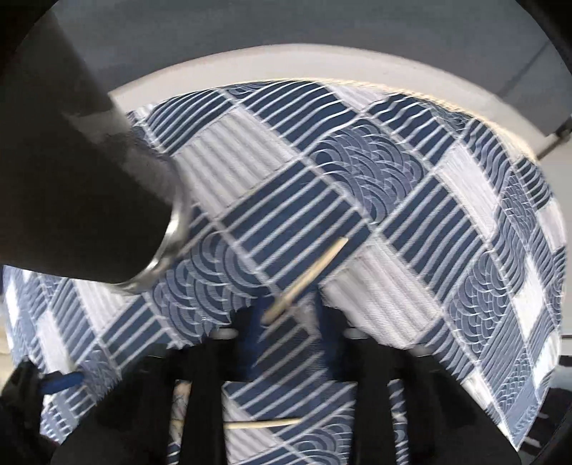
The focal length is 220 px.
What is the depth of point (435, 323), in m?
0.126
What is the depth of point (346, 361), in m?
0.080
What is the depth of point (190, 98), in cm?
17.8
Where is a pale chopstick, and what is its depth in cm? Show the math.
Pixel: (302, 281)
Endpoints: (263, 323), (346, 237)
Apparent size = √((346 − 263)² + (323 − 237)²) = 120 px
Real size ≈ 7.8 cm
Distance = focal length × real size ÷ apparent size = 220 × 7.8 ÷ 120 = 14.3 cm
